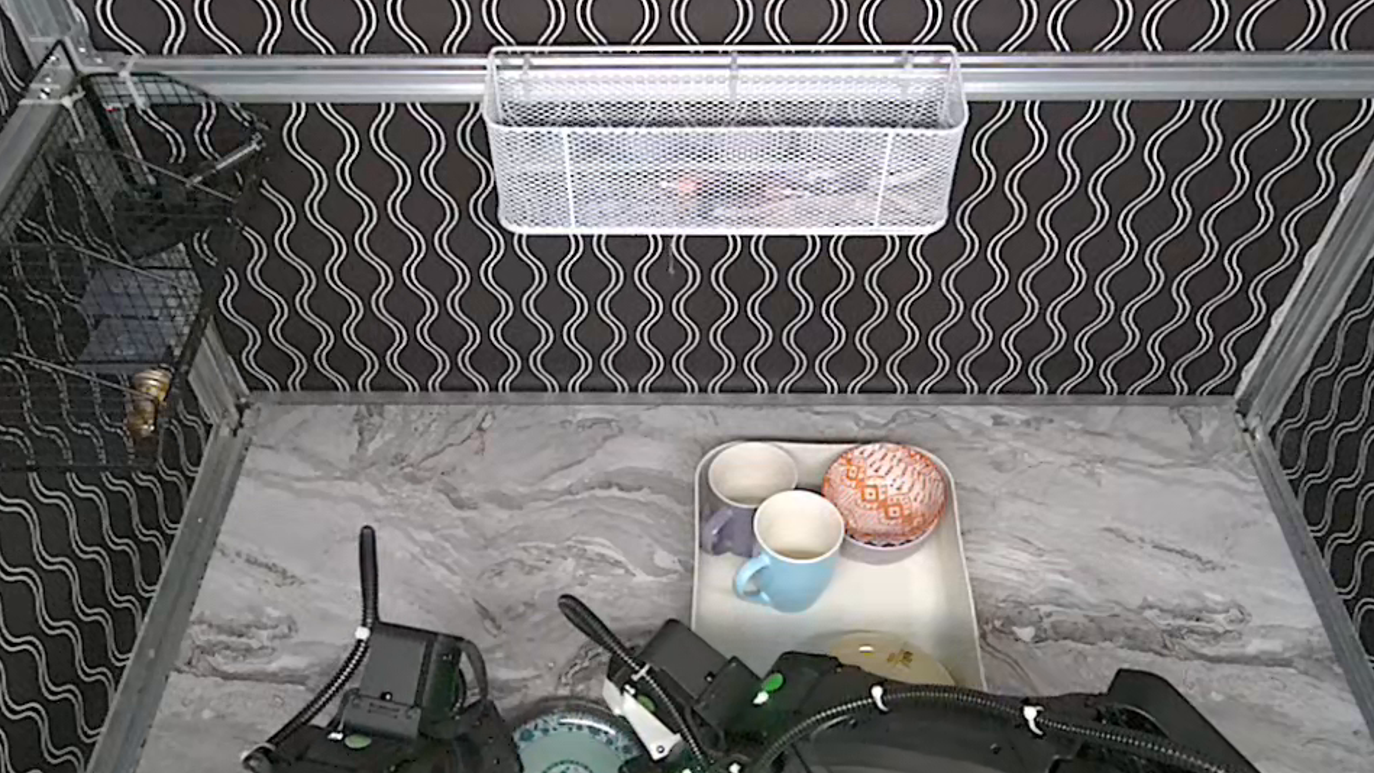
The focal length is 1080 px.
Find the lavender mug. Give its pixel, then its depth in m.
(730, 533), 1.057 m
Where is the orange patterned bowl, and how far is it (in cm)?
(883, 492), 108.6 cm
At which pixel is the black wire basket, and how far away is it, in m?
(58, 330), 0.948 m
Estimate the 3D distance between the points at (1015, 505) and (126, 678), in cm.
91.5
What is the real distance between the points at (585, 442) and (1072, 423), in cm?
54.2
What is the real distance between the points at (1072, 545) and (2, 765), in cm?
98.8
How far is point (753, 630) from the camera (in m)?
1.03
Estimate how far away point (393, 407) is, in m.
1.22
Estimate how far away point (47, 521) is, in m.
0.92
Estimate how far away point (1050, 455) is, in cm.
118.2
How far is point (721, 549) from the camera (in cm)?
106.5
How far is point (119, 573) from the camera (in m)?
1.04
